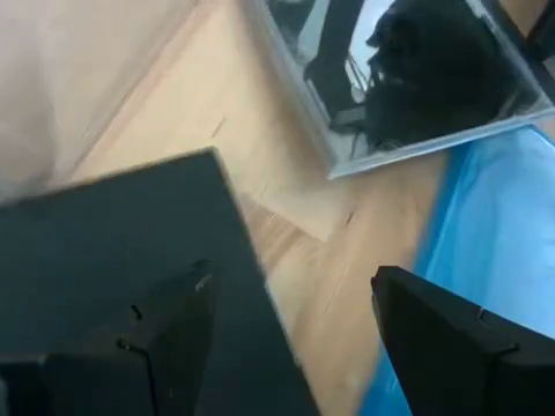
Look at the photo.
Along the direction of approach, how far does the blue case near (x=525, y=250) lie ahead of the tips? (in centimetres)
8.7 cm
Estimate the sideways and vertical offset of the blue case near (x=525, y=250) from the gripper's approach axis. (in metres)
right 0.133 m, down 0.033 m
